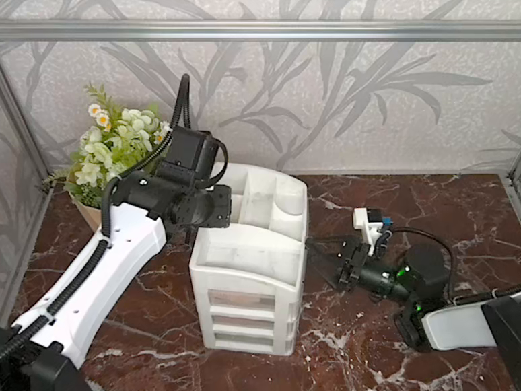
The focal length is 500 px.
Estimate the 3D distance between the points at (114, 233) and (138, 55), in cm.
61.5
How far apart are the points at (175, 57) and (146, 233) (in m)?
0.606
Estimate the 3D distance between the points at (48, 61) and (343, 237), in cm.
71.2
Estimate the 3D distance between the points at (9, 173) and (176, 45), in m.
0.484
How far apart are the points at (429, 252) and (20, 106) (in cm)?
90.6
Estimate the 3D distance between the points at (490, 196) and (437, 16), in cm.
46.1
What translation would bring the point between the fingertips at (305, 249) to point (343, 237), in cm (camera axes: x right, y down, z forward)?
5.7, -2.2, -5.8
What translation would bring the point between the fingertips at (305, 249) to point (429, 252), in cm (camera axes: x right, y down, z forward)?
17.8, -0.2, -10.7
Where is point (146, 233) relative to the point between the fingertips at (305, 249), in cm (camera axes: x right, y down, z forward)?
-20.3, -3.7, -31.5
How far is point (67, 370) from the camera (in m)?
0.440
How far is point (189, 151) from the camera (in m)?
0.626
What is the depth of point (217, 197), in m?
0.747
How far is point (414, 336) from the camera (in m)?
0.758
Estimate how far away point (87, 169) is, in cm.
84.8
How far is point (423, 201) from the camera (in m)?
1.175
